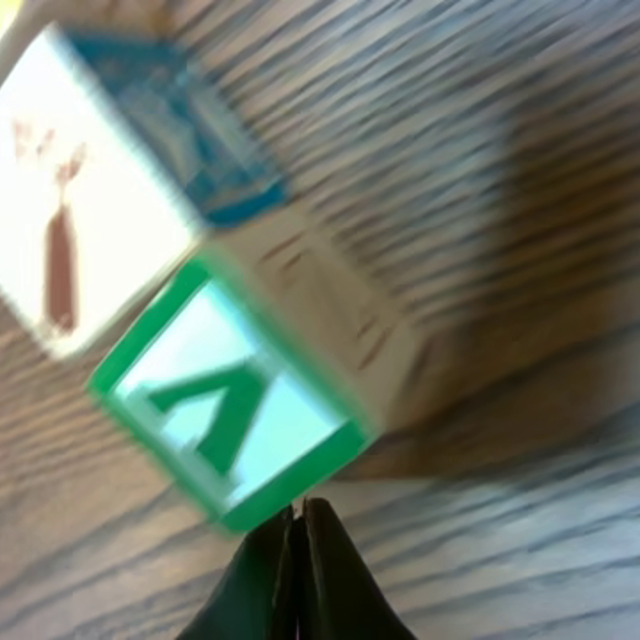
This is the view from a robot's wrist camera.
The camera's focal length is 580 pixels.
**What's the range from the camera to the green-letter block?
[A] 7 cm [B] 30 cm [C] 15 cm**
A

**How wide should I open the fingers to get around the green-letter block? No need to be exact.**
3 cm

